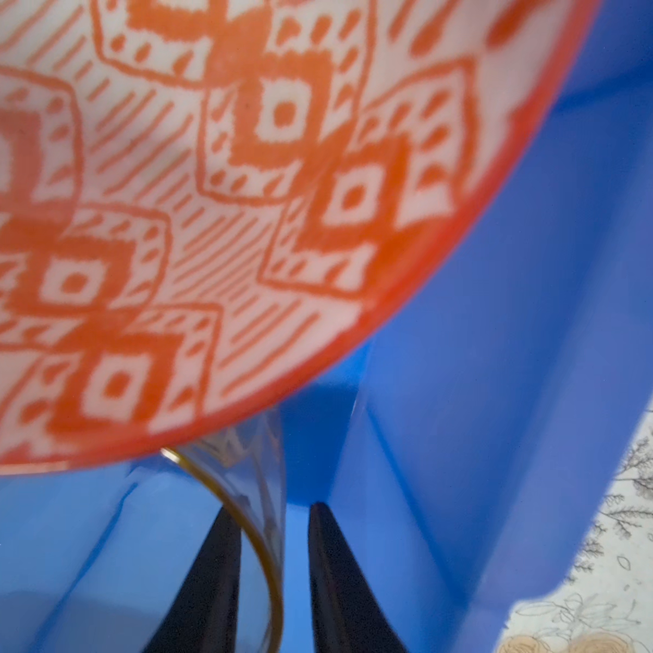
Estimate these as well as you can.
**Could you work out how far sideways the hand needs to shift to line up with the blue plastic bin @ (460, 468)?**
4 centimeters right

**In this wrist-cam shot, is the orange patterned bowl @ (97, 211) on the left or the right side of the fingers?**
Left

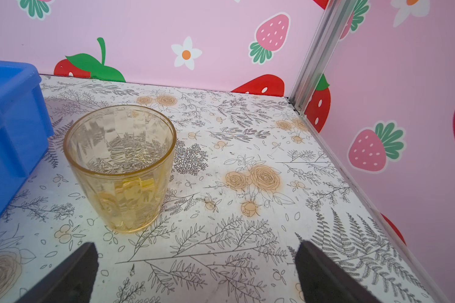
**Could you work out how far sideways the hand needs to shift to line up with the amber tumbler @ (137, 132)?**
6 centimeters left

